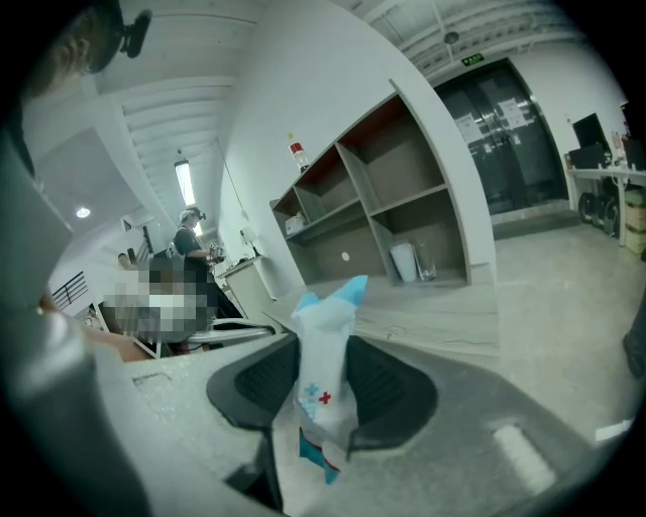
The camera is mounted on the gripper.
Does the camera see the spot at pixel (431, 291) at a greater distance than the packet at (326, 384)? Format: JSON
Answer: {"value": true}
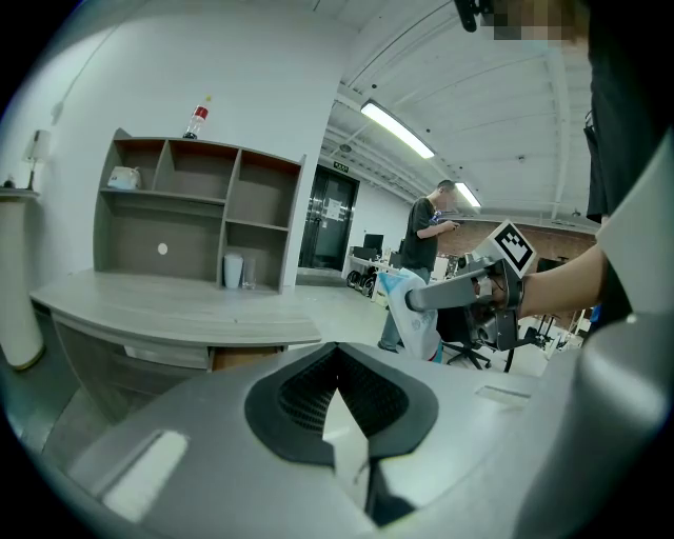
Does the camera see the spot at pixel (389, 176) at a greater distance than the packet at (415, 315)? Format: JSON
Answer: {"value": true}
